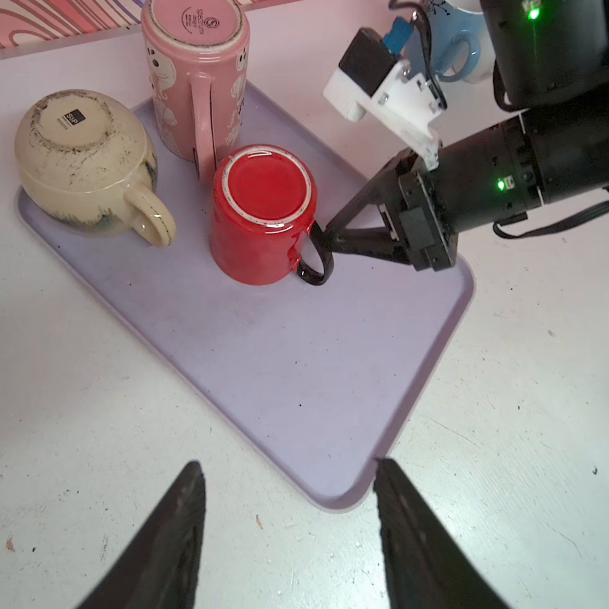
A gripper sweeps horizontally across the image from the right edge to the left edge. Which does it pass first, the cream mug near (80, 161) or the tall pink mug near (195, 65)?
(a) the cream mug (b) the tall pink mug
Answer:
b
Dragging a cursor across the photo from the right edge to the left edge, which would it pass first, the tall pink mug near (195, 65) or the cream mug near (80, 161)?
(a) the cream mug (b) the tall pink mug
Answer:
b
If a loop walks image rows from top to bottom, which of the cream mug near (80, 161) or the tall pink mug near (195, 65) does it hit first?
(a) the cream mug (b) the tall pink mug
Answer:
b
